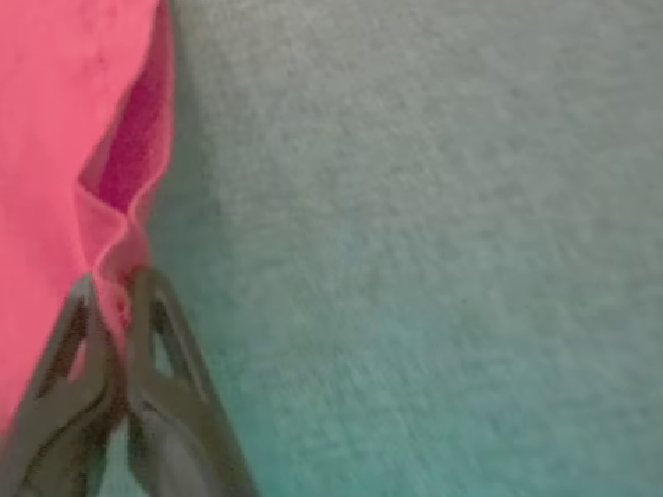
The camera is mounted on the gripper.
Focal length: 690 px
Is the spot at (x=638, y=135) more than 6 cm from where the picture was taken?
Yes
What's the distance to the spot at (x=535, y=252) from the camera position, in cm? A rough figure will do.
Around 14 cm
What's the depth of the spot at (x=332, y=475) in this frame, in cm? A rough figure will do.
Around 12 cm
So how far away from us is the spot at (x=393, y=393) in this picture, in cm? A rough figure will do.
Around 13 cm
